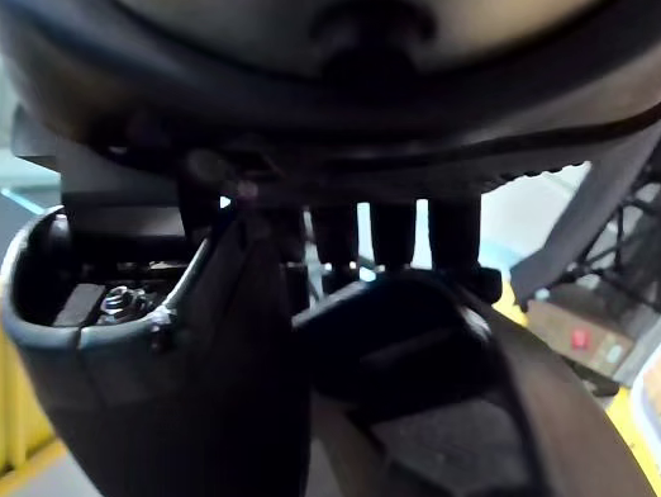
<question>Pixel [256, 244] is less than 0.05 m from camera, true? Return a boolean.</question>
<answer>False</answer>
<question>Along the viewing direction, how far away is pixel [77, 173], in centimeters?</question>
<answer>Its depth is about 6.6 cm.</answer>
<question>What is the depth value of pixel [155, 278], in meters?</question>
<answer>Estimated at 0.065 m.</answer>
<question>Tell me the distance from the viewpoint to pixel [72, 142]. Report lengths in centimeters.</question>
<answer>It's 6.5 cm away.</answer>
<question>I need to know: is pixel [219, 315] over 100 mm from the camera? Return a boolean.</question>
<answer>False</answer>
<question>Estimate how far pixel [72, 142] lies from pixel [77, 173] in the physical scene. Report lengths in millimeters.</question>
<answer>roughly 5 mm</answer>
